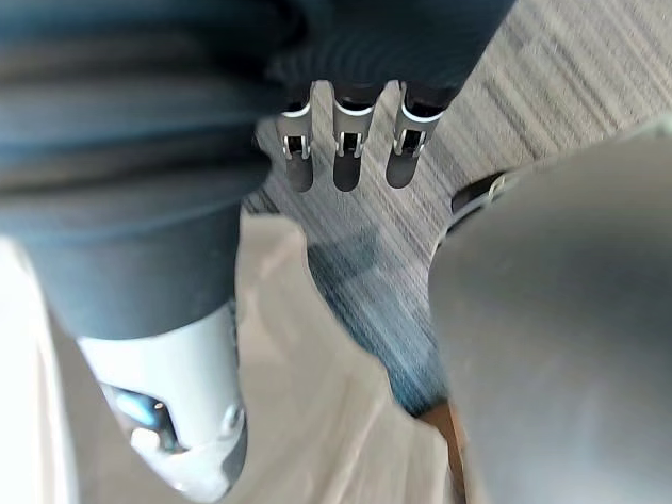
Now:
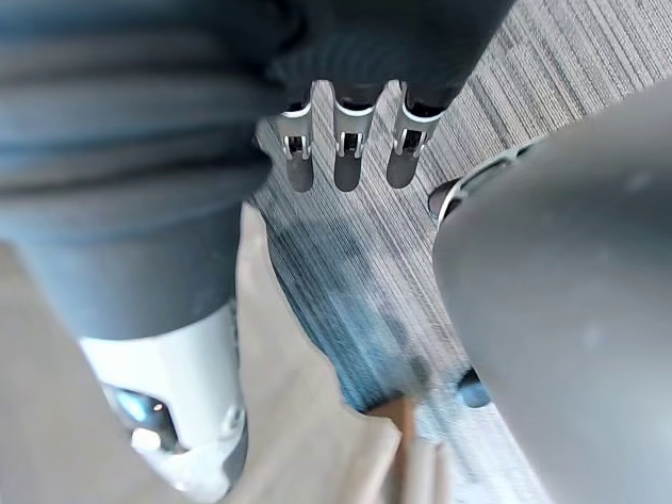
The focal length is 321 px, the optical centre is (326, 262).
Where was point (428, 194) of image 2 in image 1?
[451, 197]
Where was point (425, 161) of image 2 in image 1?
[445, 163]
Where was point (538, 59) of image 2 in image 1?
[550, 55]
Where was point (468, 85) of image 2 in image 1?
[480, 85]
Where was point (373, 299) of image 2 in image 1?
[406, 306]
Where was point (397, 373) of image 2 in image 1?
[439, 380]
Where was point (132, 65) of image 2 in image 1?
on the gripper
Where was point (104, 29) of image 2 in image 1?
on the gripper
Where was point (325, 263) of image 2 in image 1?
[354, 273]
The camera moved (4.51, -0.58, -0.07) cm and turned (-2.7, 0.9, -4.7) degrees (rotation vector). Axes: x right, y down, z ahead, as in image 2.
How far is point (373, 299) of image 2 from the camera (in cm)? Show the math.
Match in image 1: (406, 306)
Lens distortion: small
Corrected for the turn = (406, 306) rotated by (2.7, -0.9, 4.7) degrees = (397, 297)
Disparity in x = 397 − 373 = 24 px
Pixels from centre = 397 − 326 = 71 px
Depth = (focal length × move right − pixels from centre × move ahead) ÷ disparity = (321 × 4.51 − 71 × (-0.07)) ÷ 24 = (1447.71 − (-4.97)) ÷ 24 = 1452.68 ÷ 24 = 60.5 cm
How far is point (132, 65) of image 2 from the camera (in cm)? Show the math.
Match in image 1: it moves with the camera, so can't triangulate
Estimated depth ≈ 4.1 cm
